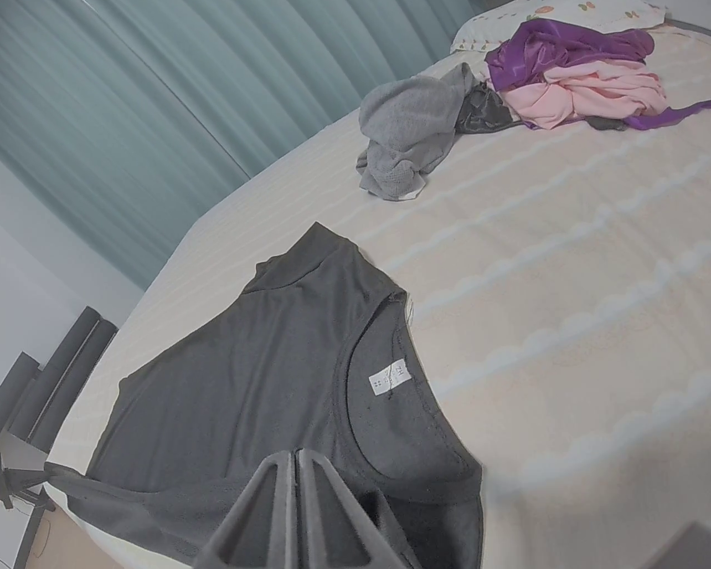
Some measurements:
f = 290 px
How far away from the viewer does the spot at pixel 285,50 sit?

3.9 feet

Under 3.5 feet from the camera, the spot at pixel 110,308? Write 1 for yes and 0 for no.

0

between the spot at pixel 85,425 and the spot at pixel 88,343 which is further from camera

The spot at pixel 88,343

